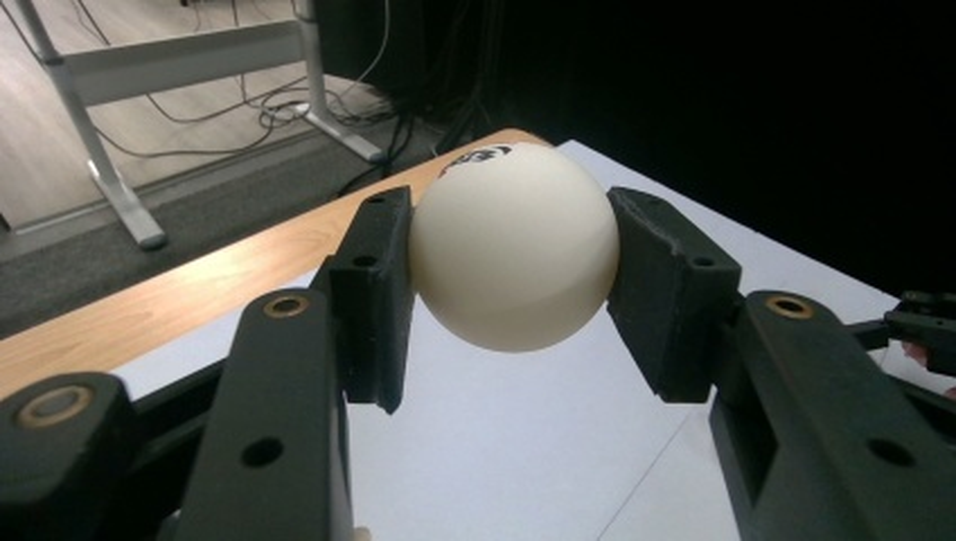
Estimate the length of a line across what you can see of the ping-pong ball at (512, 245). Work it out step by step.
Real size ≈ 4.3 cm
Edge pixels: (512, 145), (512, 350)
Apparent size = 350 − 145 = 205 px
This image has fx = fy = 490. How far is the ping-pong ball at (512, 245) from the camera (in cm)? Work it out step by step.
Distance from the camera = focal length × real size ÷ apparent size = 490 × 4.3 ÷ 205 = 10.3 cm
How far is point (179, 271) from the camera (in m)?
0.44
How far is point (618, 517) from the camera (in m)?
0.29
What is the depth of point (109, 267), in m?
1.34
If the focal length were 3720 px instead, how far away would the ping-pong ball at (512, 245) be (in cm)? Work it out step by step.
Distance from the camera = focal length × real size ÷ apparent size = 3720 × 4.3 ÷ 205 = 78.0 cm
